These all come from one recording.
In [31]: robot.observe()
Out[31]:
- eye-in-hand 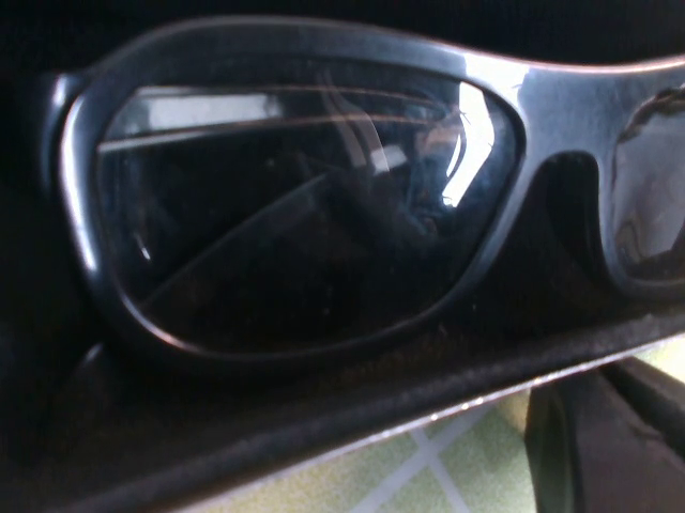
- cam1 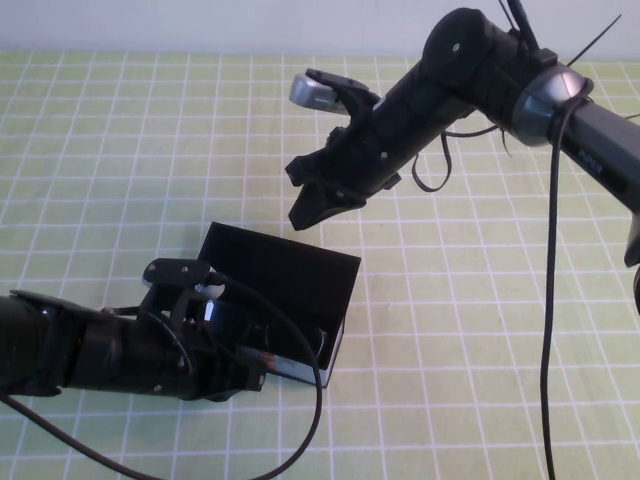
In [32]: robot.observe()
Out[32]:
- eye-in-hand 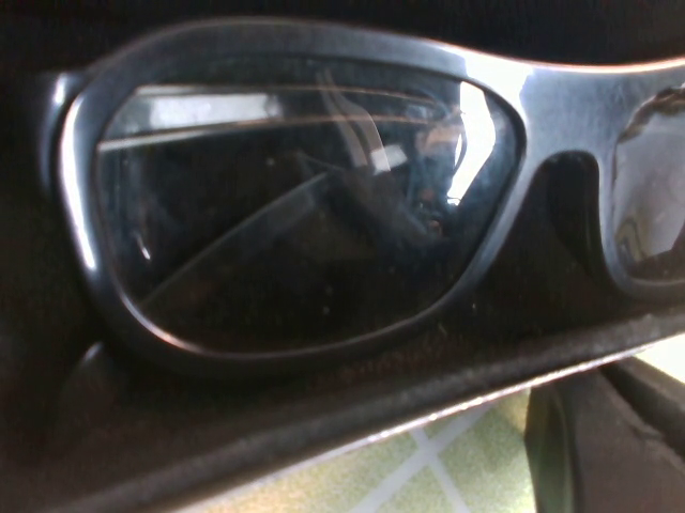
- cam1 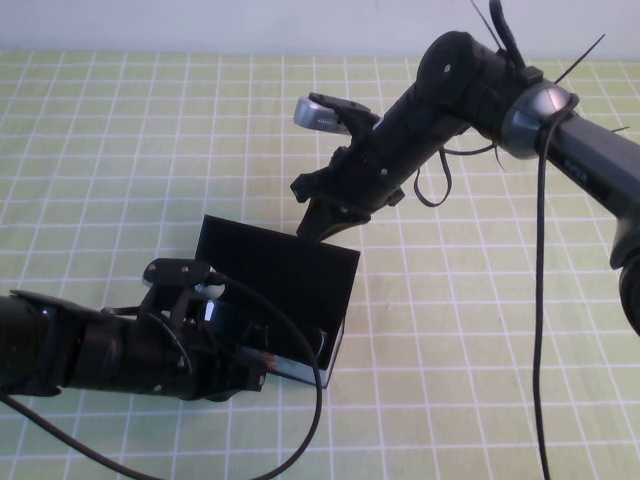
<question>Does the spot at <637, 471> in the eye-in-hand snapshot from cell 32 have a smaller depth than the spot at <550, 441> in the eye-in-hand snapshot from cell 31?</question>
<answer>Yes</answer>
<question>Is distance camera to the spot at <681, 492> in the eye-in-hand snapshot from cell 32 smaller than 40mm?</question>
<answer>No</answer>
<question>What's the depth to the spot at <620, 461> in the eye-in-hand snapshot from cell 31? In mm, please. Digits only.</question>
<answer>77</answer>
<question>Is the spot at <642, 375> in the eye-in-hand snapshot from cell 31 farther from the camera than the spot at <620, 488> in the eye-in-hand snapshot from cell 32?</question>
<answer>Yes</answer>
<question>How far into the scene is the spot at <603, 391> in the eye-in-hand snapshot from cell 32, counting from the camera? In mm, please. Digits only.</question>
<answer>94</answer>
